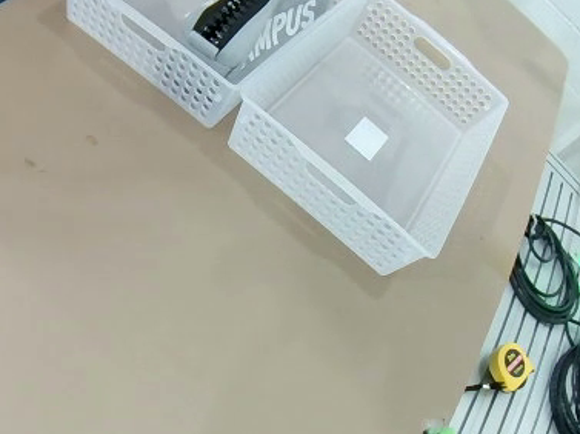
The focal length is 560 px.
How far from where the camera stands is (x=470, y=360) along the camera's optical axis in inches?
20.39

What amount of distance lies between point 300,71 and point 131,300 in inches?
11.63

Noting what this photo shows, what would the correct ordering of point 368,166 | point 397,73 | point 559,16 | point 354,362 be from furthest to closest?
point 559,16
point 397,73
point 368,166
point 354,362

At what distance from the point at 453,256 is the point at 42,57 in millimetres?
455

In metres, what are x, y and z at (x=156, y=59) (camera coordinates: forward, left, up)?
(0.478, 0.117, 0.143)

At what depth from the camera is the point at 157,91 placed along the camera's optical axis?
50.8cm

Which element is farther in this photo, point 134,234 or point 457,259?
point 457,259

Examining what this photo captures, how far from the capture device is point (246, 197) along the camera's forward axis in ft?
1.620

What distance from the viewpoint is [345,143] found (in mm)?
569

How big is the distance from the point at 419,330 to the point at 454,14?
543 millimetres

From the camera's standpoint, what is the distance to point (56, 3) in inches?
20.11

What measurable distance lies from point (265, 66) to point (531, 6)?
1.725 meters

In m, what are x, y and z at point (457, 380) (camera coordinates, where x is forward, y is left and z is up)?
(0.501, -0.163, -0.153)

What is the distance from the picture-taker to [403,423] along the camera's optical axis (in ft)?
1.495

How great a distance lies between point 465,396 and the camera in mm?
668

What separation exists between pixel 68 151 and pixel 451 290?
0.388 m

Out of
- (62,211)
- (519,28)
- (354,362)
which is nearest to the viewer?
(62,211)

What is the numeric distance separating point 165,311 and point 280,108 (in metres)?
0.245

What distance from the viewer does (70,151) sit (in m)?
0.442

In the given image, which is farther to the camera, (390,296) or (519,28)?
(519,28)

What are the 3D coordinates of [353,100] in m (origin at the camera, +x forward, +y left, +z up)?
(0.608, -0.071, 0.129)

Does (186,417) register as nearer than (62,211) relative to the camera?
Yes

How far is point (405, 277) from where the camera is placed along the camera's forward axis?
1.735 feet
